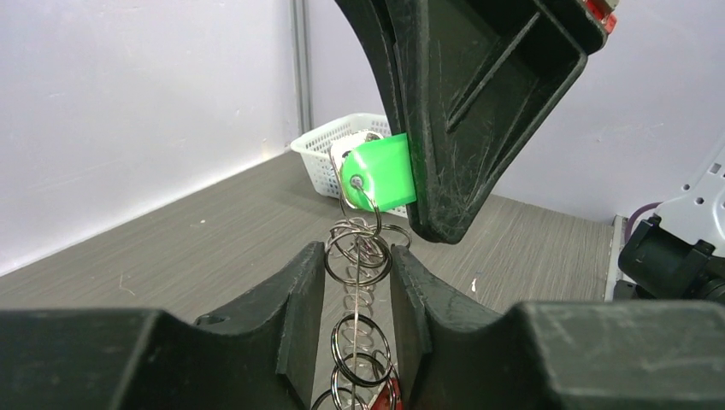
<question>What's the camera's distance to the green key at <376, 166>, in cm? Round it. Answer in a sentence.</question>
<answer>Its depth is about 11 centimeters.</answer>
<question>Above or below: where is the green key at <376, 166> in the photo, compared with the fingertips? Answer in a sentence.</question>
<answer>The green key at <376, 166> appears above the fingertips in the photo.</answer>
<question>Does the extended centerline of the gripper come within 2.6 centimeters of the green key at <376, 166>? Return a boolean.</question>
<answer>false</answer>
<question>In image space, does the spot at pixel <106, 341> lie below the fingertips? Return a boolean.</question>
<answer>True.</answer>
